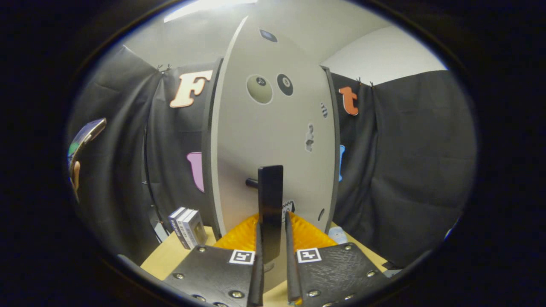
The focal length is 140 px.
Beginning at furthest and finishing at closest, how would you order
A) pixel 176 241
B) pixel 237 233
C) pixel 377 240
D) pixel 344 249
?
pixel 377 240
pixel 176 241
pixel 237 233
pixel 344 249

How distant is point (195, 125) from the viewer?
695 millimetres

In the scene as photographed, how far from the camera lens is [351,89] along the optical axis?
39.58 inches

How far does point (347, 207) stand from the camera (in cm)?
112.5

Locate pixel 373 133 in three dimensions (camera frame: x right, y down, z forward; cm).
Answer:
(92.4, -27.6, 106.6)

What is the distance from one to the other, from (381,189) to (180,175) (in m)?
1.614

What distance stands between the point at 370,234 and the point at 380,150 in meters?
1.005

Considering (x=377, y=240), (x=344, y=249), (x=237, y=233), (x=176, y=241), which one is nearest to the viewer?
(x=344, y=249)

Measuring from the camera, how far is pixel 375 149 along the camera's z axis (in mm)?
1081

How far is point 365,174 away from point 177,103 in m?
1.627

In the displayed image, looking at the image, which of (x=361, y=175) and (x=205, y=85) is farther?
(x=361, y=175)

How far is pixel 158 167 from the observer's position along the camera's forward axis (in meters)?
0.658

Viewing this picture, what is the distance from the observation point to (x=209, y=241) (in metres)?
0.580

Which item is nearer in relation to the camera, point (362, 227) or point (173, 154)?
point (173, 154)

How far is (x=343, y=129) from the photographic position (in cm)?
103.3

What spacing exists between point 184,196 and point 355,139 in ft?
4.567

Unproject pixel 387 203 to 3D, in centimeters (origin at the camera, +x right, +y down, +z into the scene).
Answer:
(101.9, 46.5, 90.9)

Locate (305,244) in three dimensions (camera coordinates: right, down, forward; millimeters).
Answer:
(22, 74, 84)

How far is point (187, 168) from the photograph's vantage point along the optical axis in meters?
0.717

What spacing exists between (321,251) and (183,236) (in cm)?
71.1

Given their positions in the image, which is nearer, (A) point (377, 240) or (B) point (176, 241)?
(B) point (176, 241)

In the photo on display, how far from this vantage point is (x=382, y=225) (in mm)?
900

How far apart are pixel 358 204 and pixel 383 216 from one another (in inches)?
12.74
